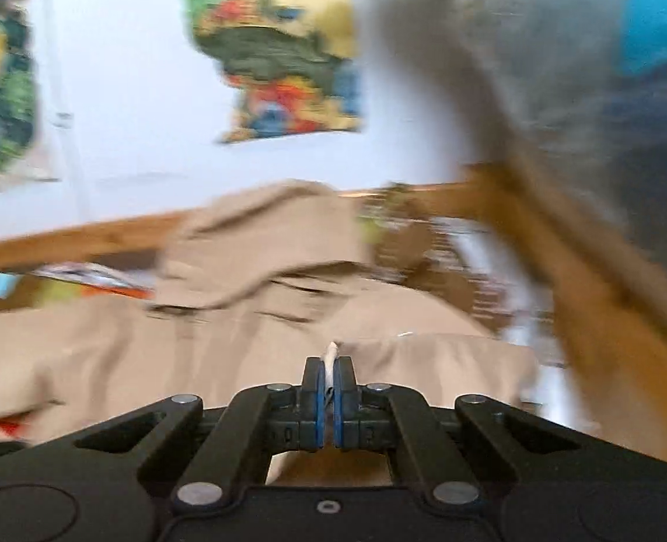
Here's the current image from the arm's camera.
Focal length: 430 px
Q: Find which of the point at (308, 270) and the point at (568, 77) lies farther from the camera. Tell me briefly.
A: The point at (308, 270) sits farther back.
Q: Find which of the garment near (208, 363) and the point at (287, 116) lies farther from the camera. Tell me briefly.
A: The point at (287, 116) sits farther back.
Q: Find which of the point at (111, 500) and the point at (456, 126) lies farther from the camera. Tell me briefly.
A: The point at (456, 126) sits farther back.
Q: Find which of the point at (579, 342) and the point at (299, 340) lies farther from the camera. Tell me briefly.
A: The point at (299, 340) sits farther back.
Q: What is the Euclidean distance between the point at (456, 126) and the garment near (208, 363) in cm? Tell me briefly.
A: I'd say 52.3 cm.
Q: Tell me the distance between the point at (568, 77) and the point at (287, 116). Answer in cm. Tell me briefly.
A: I'd say 48.7 cm.
